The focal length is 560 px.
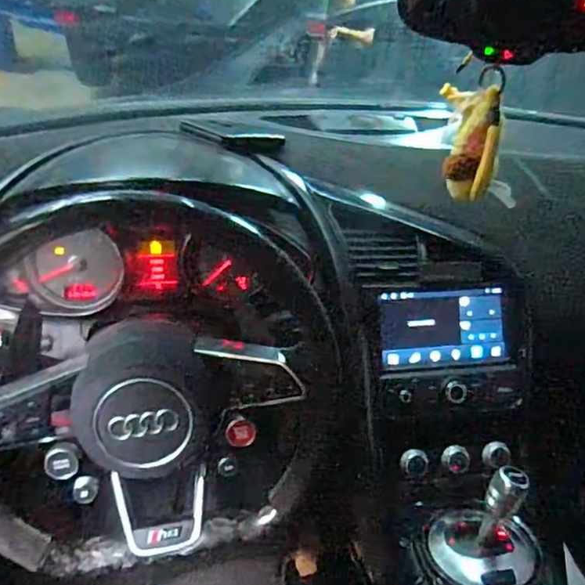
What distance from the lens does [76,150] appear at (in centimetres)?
73.1

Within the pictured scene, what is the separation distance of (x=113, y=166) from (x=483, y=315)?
528 mm

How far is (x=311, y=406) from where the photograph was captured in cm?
70.8

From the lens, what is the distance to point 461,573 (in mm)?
607

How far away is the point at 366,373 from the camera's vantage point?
715mm

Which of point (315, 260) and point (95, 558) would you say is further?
point (315, 260)

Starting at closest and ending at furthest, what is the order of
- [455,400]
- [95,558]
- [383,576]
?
[95,558]
[383,576]
[455,400]

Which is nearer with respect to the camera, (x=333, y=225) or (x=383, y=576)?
(x=383, y=576)

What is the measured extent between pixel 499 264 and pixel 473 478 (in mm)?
288

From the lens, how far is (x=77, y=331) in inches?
26.96

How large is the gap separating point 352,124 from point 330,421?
0.57 meters

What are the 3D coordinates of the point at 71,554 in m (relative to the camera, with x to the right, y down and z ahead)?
(-0.196, 0.236, 0.506)

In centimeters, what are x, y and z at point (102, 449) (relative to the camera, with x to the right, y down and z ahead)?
(-16.2, 13.7, 48.9)

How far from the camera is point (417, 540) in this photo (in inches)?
25.50

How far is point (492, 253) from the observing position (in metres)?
0.77

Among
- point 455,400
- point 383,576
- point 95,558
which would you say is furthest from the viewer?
point 455,400

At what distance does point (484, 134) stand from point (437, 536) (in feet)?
1.53

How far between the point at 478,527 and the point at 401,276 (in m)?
0.33

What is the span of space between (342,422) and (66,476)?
0.33 metres

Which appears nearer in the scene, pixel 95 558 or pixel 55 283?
pixel 95 558

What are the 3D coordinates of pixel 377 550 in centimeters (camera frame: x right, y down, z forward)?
(10.4, 31.2, 65.2)

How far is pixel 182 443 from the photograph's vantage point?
49.9cm

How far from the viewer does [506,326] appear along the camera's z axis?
740 mm
